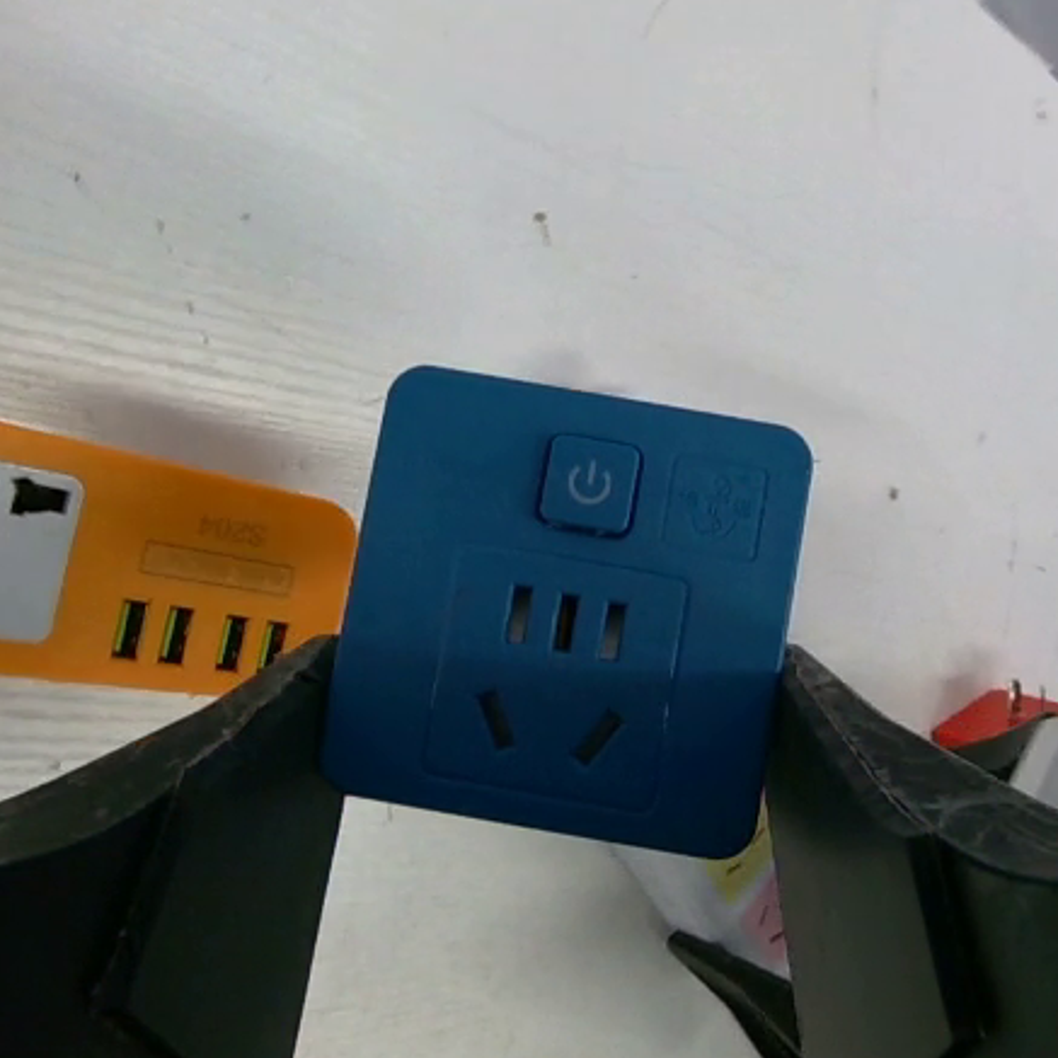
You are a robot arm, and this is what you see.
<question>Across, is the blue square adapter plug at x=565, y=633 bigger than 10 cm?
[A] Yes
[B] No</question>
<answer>B</answer>
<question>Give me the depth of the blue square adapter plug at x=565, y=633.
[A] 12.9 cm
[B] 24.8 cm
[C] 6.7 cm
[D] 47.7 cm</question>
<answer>A</answer>
